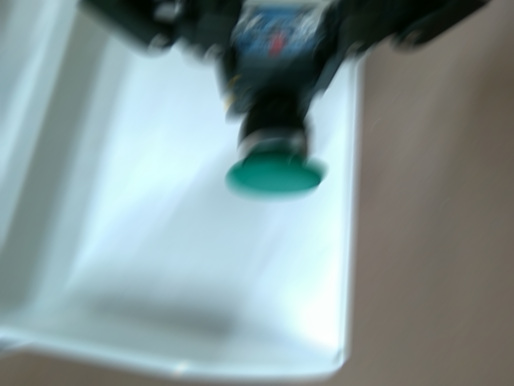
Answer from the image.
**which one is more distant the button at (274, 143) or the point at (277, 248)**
the point at (277, 248)

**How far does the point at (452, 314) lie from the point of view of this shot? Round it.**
approximately 24 centimeters

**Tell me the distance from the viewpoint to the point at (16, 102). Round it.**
approximately 19 centimeters

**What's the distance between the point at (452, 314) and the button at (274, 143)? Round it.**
approximately 23 centimeters

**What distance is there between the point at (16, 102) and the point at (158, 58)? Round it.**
approximately 11 centimeters

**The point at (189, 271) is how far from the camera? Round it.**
approximately 21 centimeters

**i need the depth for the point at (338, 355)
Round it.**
approximately 17 centimeters

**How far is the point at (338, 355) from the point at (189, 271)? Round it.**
approximately 11 centimeters

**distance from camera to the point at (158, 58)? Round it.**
approximately 26 centimeters

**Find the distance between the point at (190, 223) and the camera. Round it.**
approximately 22 centimeters

